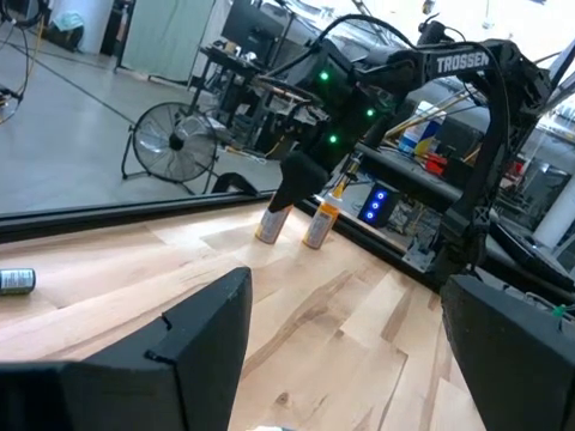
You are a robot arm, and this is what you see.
how far is the white-tipped bottle at (x=5, y=281) away from the gripper tips
Measure in meters.
Answer:
0.314m
